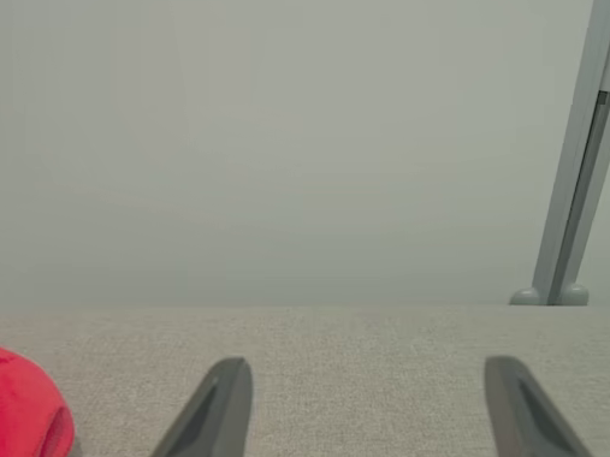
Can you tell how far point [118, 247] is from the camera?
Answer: 73.3 cm
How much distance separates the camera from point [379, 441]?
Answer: 29.1 cm
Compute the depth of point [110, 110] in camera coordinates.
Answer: 67.7 cm
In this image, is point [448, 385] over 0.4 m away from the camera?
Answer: no
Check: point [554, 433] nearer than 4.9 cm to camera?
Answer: no
